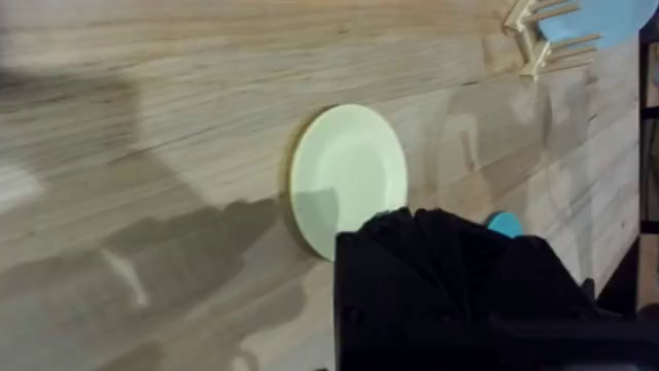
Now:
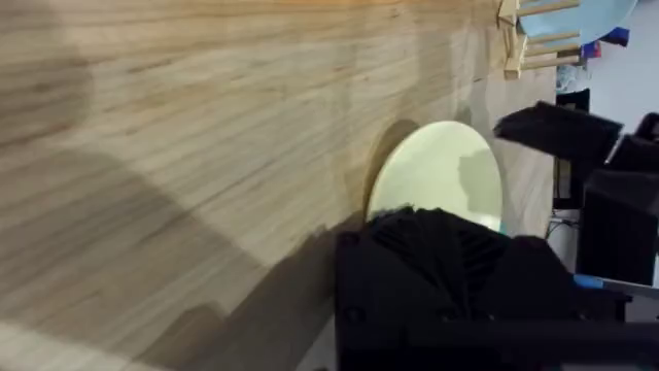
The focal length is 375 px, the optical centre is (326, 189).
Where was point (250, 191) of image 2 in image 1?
[192, 145]
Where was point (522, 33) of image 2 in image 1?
[543, 38]
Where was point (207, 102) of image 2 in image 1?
[160, 88]
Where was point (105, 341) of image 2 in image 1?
[88, 210]
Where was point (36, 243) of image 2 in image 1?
[55, 150]
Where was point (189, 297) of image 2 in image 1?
[143, 200]
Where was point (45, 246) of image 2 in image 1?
[59, 153]
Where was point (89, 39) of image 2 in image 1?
[88, 53]
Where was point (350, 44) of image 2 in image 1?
[289, 53]
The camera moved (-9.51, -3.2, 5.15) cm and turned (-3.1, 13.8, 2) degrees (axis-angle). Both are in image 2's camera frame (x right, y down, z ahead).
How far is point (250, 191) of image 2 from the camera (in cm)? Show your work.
Same point in image 1: (192, 145)
Lens distortion: small
Without the rotation = (192, 145) rotated by (3.1, -13.8, -2) degrees = (74, 124)
Shift in x = 74 - 250 = -176 px
Pixels from centre = 74 - 326 = -252 px
Depth = (focal length * move right - pixels from centre * move ahead) / shift = (375 * (-9.51) - (-252) * 5.15) / (-176) = (-3566.25 - (-1297.8)) / (-176) = -2268.45 / (-176) = 12.9 cm
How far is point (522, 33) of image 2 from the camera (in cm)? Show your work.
Same point in image 1: (543, 38)
Lens distortion: small
Without the rotation = (543, 38) rotated by (3.1, -13.8, -2) degrees = (434, 25)
Shift in x = 434 - 522 = -88 px
Pixels from centre = 434 - 326 = 108 px
Depth = (focal length * move right - pixels from centre * move ahead) / shift = (375 * (-9.51) - 108 * 5.15) / (-88) = (-3566.25 - 556.2) / (-88) = -4122.45 / (-88) = 46.8 cm
